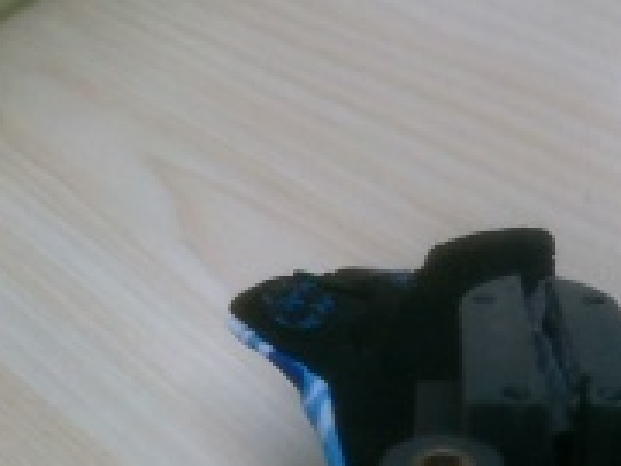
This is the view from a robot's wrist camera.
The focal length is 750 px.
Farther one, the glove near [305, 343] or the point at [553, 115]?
the point at [553, 115]
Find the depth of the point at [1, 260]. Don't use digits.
twenty-two centimetres
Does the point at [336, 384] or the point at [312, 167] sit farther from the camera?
the point at [312, 167]
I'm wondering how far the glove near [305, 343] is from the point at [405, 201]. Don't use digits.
eight centimetres
